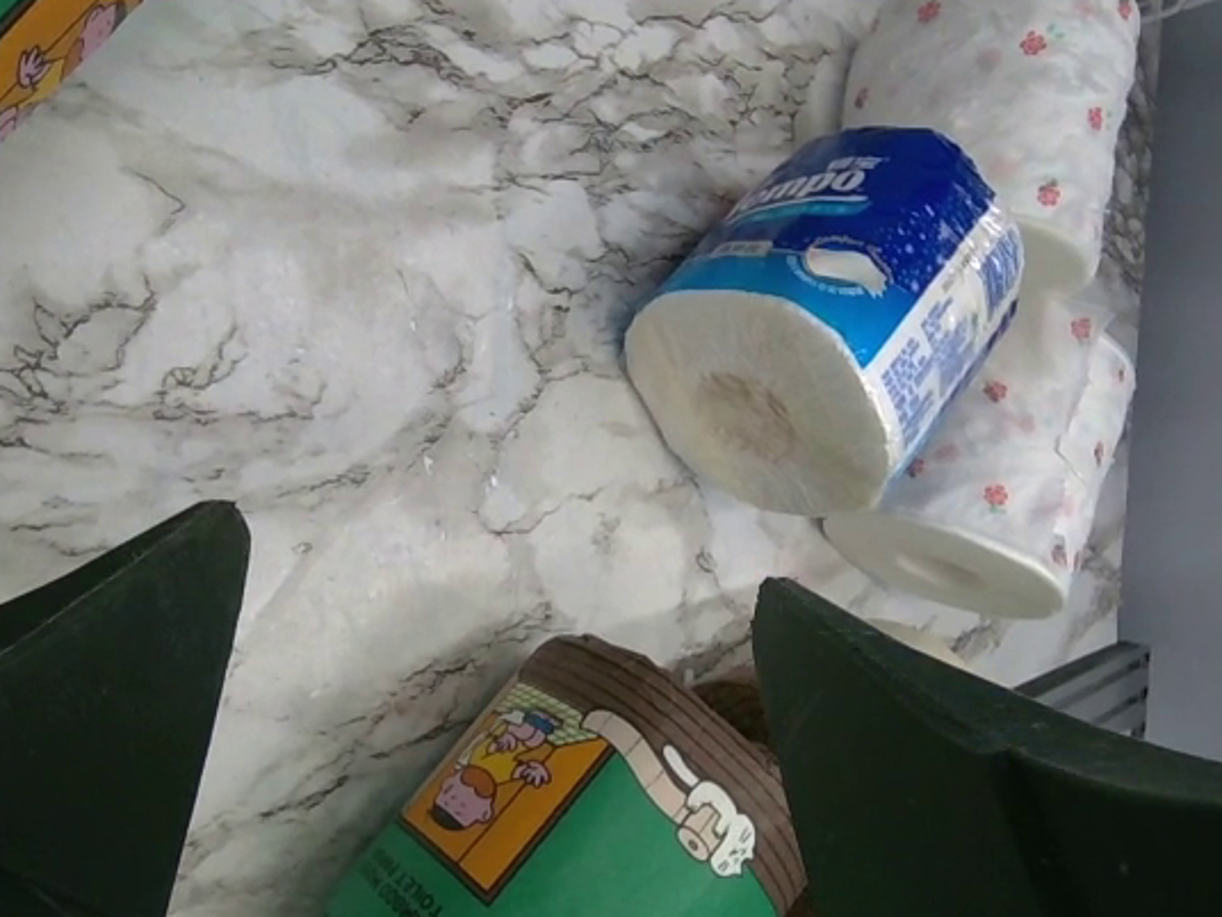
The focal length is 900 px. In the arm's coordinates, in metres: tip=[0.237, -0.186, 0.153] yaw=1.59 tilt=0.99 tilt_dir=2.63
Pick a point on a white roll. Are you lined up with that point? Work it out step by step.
White roll: pixel (1001, 53)
Going straight down, the gripper lands at: (209, 526)
Error right in the picture: about 0.280 m
Error up in the picture: about 0.174 m
Picture right, in the arm's axes = (cos(yaw), sin(yaw)) = (cos(1.59), sin(1.59)) = (-0.019, 1.000)
Picture up, in the arm's axes = (-sin(yaw), cos(yaw)) = (-1.000, -0.019)
Move = error right * picture right + error up * picture up = 0.280 * (-0.019, 1.000) + 0.174 * (-1.000, -0.019) = (-0.179, 0.277) m
Goal = tip + move = (0.237, -0.186) + (-0.179, 0.277) = (0.058, 0.091) m
Distance to move = sqrt((-0.179)^2 + 0.277^2) = 0.330 m
Lined up (within 0.02 m)? 0.330 >= 0.02, so no
